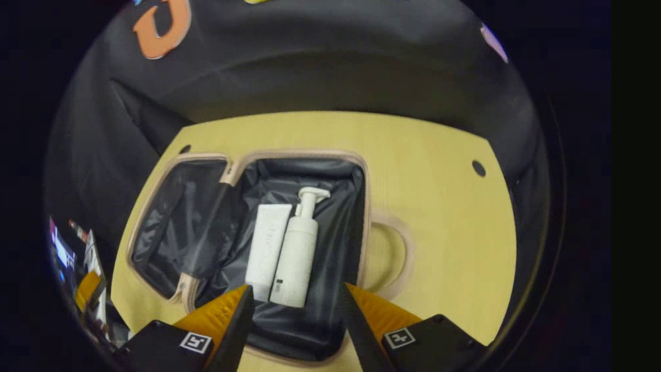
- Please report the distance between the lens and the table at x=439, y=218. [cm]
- approximately 33 cm
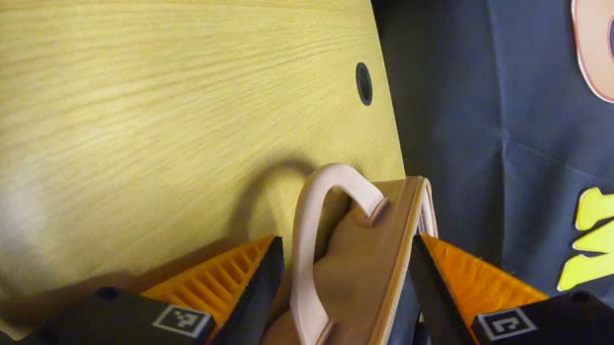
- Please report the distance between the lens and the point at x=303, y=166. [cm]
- approximately 22 cm
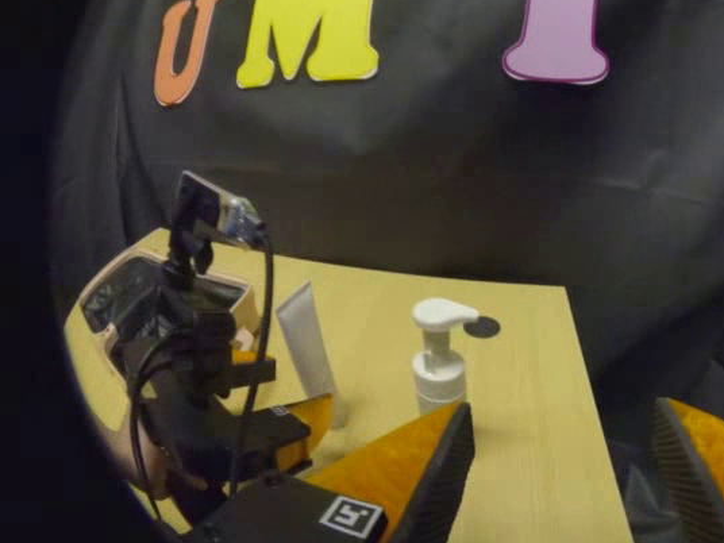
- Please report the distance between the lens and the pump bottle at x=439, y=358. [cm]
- approximately 33 cm
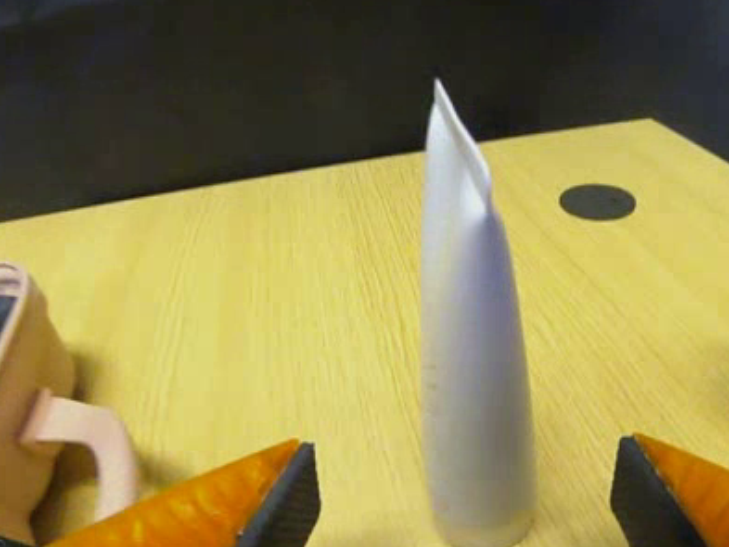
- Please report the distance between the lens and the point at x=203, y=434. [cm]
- approximately 25 cm
